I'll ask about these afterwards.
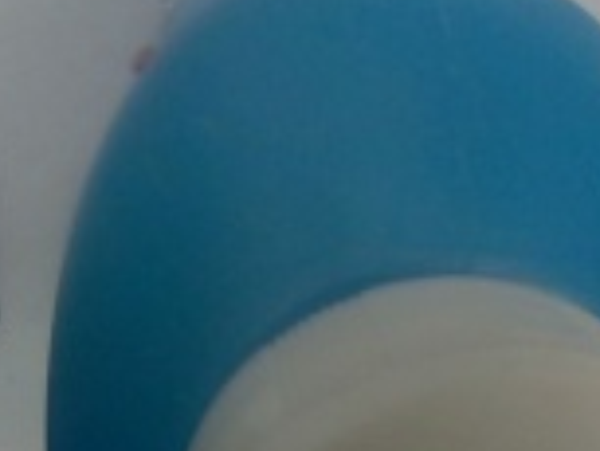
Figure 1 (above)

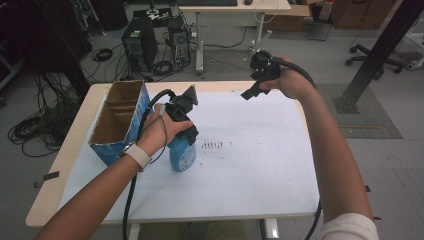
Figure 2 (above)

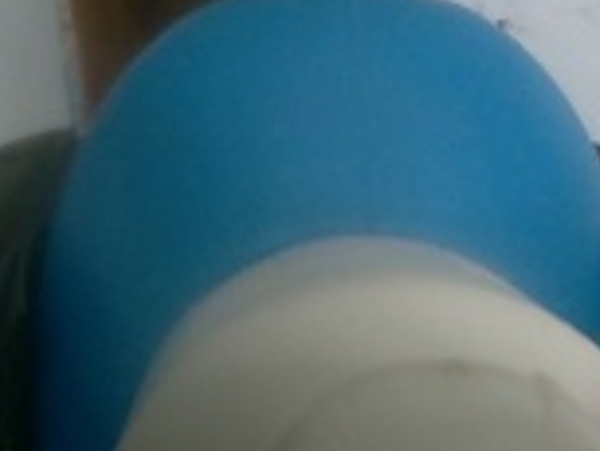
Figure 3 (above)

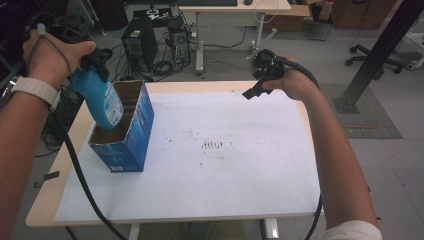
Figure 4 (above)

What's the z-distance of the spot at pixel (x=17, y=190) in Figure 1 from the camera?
22.0 centimetres
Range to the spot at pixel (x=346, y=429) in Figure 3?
5.6 centimetres
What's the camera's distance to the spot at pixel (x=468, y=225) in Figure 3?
7.8 centimetres
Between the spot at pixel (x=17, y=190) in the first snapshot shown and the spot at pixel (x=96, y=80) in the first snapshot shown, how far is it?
3.6 centimetres
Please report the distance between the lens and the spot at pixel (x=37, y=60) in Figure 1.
21.1 centimetres
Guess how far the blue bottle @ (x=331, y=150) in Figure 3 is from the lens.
7.8 centimetres
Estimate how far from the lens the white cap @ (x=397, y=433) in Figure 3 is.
5.6 centimetres
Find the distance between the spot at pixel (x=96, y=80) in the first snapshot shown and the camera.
21.4 centimetres
